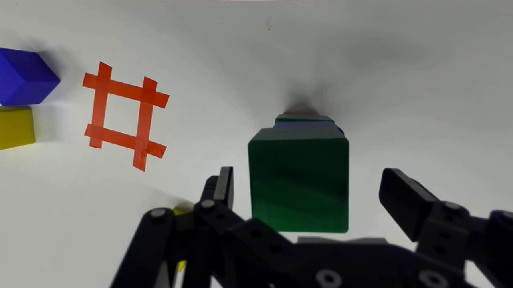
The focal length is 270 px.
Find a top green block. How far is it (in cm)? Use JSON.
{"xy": [299, 184], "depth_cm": 13.6}
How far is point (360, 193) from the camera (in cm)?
33.7
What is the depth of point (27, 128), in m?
0.380
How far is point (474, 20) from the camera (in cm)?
28.4
